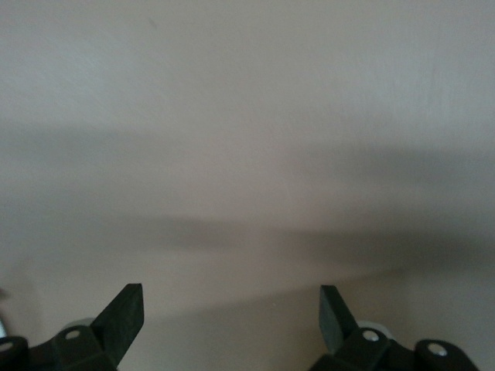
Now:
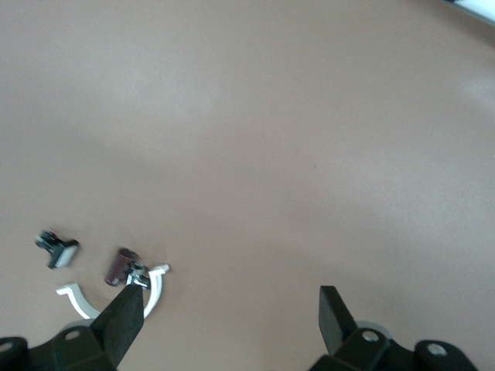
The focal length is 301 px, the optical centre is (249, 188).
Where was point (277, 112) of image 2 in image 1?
out of view
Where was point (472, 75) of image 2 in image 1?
out of view
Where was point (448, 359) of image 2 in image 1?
on the gripper
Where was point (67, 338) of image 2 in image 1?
on the gripper
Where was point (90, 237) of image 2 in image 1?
out of view
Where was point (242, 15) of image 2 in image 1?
out of view
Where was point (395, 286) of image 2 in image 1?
[381, 196]
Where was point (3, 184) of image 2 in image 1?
out of view
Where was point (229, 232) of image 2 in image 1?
[62, 203]
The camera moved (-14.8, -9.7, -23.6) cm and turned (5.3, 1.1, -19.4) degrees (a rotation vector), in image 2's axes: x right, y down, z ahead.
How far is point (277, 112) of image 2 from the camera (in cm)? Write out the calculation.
Same point in image 1: out of view, so can't triangulate
Depth ≈ 48.8 cm
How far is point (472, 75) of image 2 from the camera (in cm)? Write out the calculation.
Same point in image 1: out of view, so can't triangulate
Depth ≈ 46.9 cm
